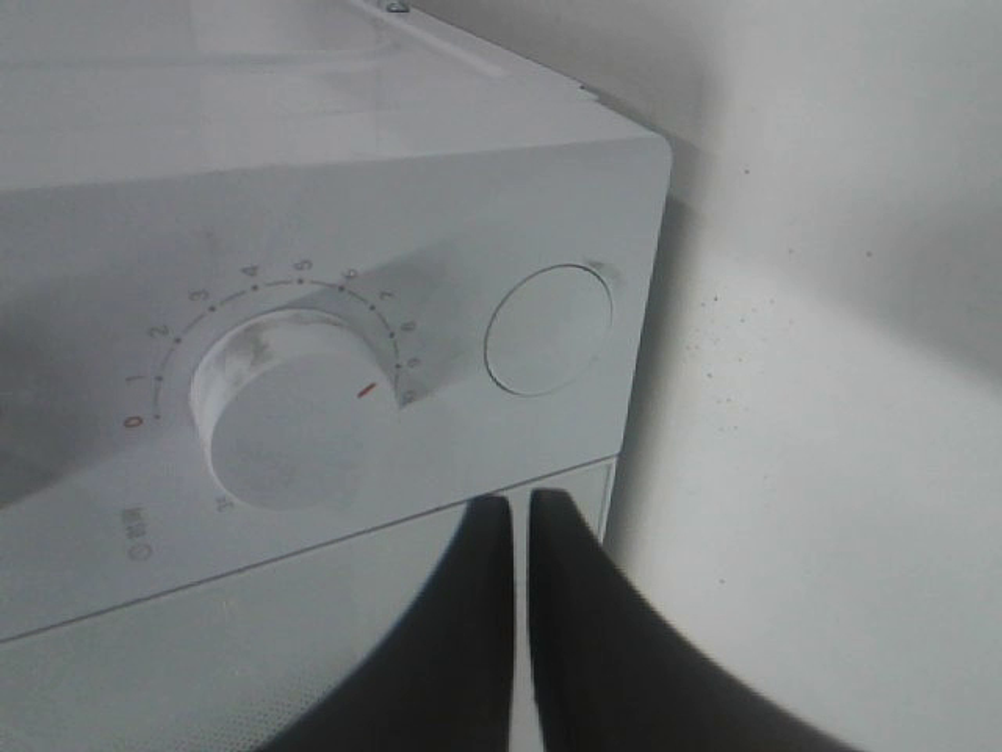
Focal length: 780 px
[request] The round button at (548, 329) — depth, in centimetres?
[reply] 18.5 centimetres
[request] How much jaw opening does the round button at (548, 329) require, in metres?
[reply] 0.035 metres
